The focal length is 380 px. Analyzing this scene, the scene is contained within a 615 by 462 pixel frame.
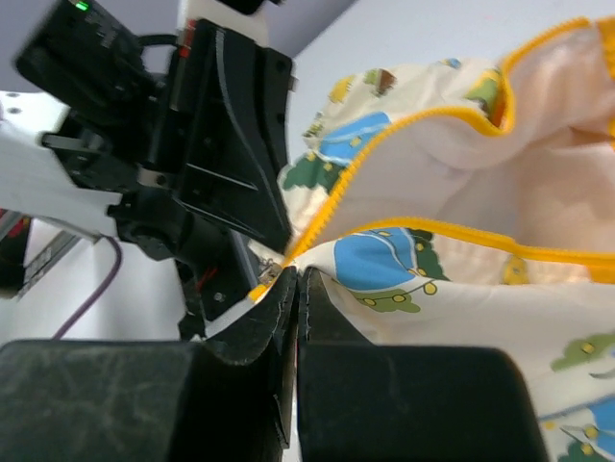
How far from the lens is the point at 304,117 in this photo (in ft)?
1.788

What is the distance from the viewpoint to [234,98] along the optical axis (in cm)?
19.0

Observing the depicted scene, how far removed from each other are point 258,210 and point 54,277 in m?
0.761

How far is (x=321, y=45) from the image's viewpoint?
0.608 metres

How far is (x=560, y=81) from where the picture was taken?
0.867 feet

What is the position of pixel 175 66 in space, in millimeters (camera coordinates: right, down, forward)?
(-74, -86, 199)

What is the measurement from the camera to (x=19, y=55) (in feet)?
0.713

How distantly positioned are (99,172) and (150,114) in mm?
99

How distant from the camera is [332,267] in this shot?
0.143m

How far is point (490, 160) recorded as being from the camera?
0.221m

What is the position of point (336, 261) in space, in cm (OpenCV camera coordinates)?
(0.8, 1.2, 14.4)

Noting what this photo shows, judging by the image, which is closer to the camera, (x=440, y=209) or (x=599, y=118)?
(x=440, y=209)

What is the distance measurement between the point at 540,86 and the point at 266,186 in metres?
0.216

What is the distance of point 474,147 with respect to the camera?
20.6 centimetres

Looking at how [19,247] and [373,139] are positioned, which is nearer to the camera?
[373,139]

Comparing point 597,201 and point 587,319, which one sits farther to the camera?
point 597,201

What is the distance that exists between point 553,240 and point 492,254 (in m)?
0.145

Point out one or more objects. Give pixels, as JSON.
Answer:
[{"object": "metal slider", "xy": [273, 275]}]
